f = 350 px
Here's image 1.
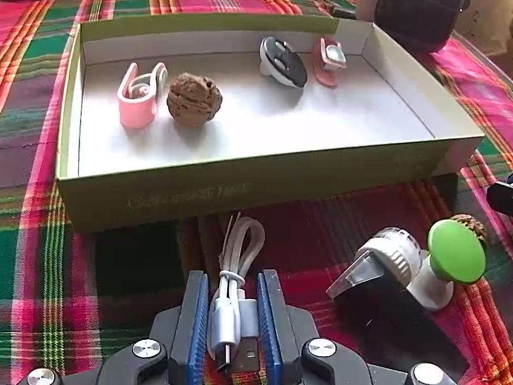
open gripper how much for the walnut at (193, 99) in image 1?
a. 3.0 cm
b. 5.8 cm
a
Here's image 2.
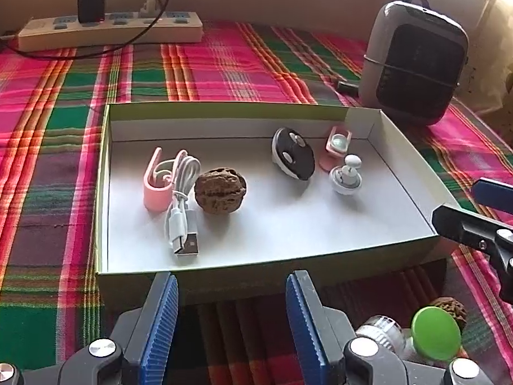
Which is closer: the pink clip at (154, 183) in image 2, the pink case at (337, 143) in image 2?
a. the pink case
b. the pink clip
b
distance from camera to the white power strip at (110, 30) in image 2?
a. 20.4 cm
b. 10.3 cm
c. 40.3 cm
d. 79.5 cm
c
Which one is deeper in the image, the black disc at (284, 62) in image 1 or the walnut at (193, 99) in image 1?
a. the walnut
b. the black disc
b
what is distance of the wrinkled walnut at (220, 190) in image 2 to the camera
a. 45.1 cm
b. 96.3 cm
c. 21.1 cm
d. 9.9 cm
c
